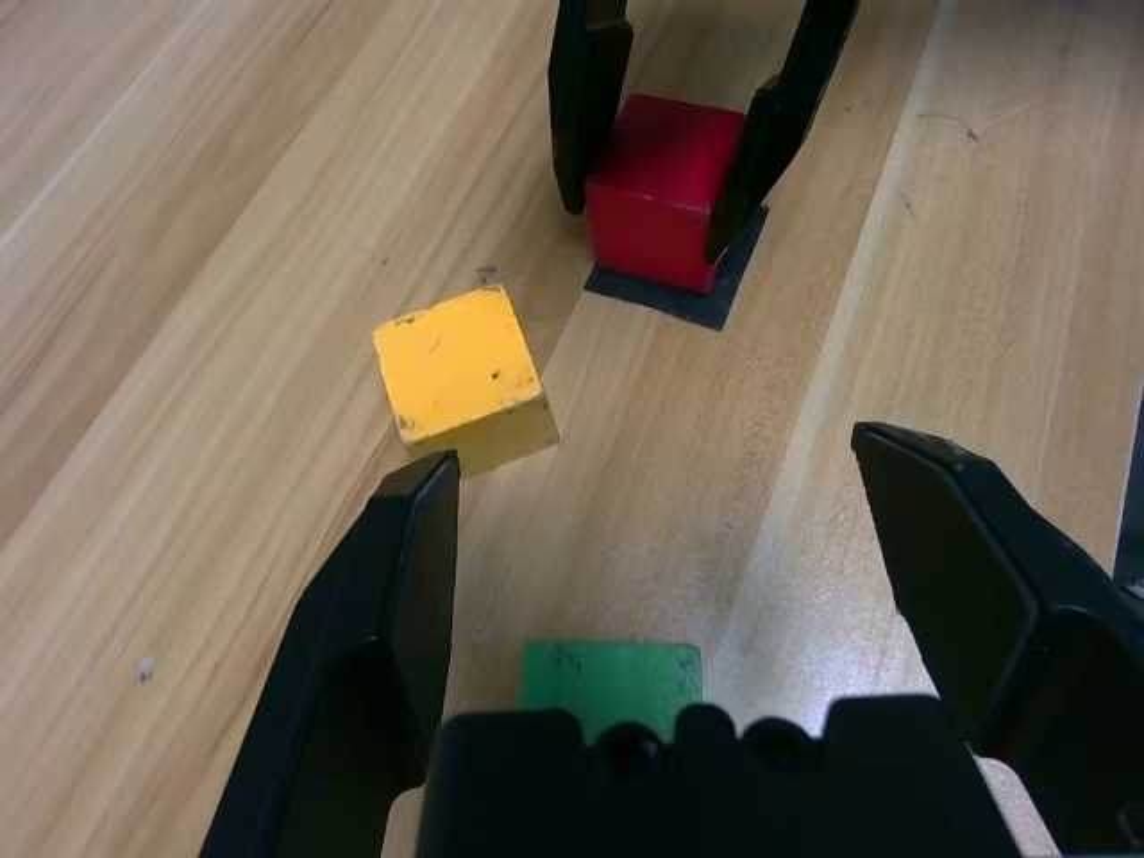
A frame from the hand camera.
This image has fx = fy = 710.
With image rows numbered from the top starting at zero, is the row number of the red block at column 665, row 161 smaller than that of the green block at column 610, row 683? yes
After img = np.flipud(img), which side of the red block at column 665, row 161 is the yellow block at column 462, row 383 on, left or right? left
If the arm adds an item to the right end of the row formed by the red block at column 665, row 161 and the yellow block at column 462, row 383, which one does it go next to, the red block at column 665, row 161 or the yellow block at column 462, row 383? the red block
